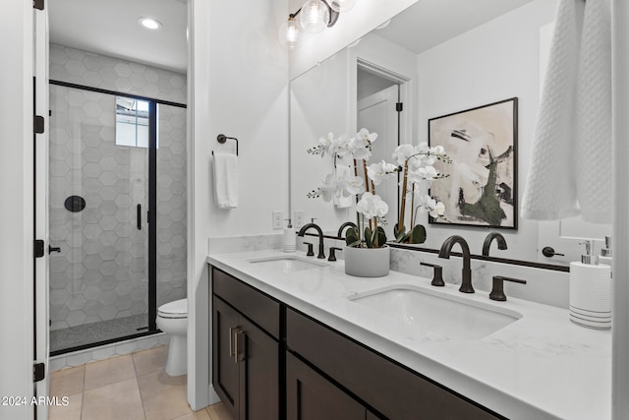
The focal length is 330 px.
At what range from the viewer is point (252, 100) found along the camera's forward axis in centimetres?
198

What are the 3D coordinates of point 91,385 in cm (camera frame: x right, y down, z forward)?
(-137, 108, 202)

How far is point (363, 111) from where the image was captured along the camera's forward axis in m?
1.63

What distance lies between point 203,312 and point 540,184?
172 cm

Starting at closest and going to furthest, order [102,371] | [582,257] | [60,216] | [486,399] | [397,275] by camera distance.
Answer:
[486,399] → [582,257] → [397,275] → [102,371] → [60,216]

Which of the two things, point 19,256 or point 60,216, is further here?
point 60,216

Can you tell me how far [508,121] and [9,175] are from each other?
6.42ft

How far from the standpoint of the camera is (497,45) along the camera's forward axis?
107 centimetres

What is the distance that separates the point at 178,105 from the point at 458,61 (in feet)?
8.57

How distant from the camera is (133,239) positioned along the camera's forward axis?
289 centimetres

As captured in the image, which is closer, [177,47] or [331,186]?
[331,186]

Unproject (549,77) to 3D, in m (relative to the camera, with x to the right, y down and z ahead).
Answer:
(0.38, -0.21, 0.53)

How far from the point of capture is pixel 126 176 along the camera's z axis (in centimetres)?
284

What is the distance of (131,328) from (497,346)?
113 inches

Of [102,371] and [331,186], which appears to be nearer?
[331,186]

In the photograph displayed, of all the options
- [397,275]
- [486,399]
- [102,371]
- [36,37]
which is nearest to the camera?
[486,399]

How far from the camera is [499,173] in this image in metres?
1.07

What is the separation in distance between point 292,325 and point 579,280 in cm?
77

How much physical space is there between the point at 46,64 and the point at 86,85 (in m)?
1.10

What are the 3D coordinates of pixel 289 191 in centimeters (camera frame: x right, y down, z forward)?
(-16, -12, 213)

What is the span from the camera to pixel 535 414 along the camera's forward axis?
0.46m

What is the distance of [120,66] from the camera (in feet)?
9.29

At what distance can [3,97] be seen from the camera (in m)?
1.39
